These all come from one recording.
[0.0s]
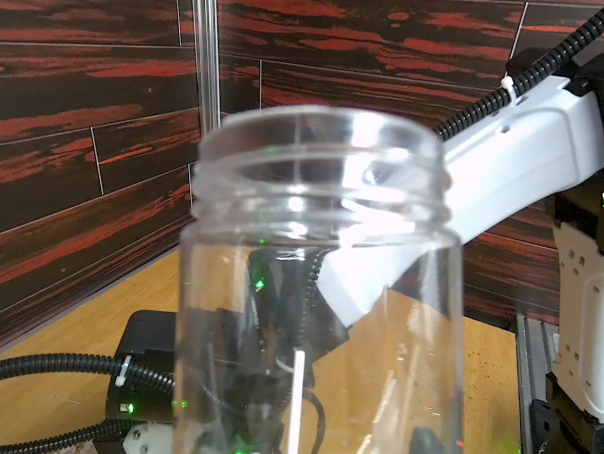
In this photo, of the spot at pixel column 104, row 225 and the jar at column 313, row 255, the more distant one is the spot at pixel column 104, row 225.
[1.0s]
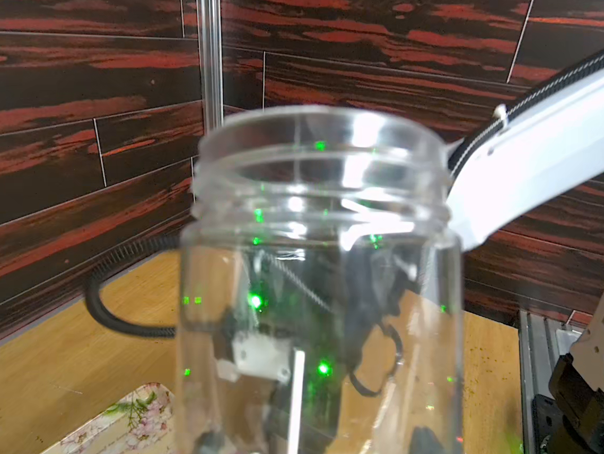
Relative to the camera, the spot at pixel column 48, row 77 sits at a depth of 20.4 inches.
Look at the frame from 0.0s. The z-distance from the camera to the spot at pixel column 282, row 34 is 27.5 inches.
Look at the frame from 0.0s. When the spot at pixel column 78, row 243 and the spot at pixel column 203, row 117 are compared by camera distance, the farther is the spot at pixel column 203, row 117.
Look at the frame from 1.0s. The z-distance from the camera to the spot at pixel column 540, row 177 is 9.0 inches.
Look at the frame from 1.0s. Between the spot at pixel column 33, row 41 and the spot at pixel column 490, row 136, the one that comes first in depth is the spot at pixel column 490, row 136.
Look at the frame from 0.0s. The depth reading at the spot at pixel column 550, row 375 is 15.1 inches.
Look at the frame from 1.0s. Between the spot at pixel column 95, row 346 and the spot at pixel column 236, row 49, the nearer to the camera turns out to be the spot at pixel column 95, row 346.
